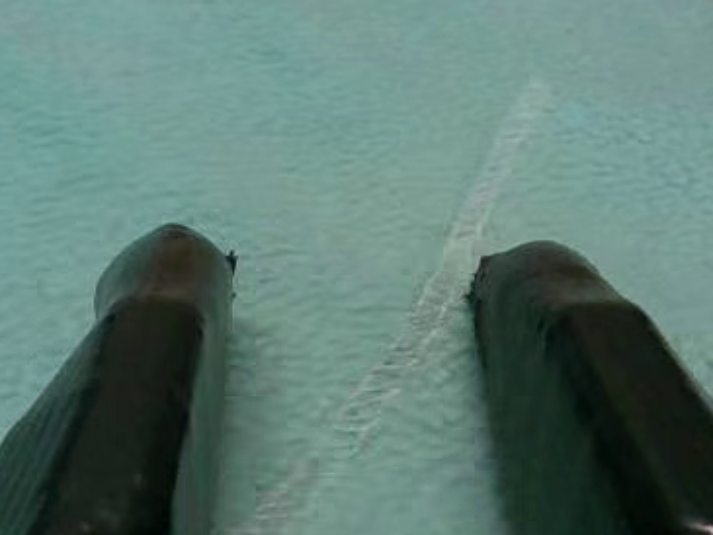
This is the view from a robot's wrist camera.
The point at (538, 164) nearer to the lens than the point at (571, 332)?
No
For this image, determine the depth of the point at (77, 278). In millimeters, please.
About 109 millimetres
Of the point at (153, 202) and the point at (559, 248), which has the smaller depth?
The point at (559, 248)
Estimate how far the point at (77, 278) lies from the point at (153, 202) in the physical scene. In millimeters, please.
About 17 millimetres
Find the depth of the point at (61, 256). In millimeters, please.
About 111 millimetres
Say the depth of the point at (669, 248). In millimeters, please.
About 123 millimetres
